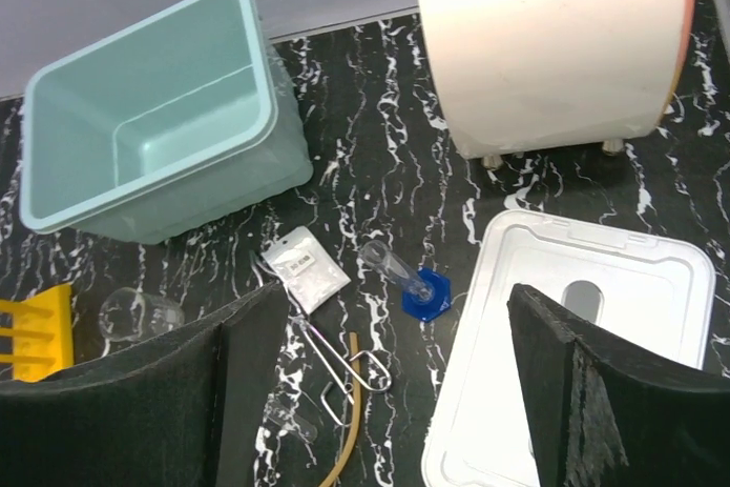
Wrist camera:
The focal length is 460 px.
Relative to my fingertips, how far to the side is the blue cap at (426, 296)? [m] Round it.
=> Right by 0.02 m.
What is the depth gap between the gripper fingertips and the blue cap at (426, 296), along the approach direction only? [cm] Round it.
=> 17 cm.
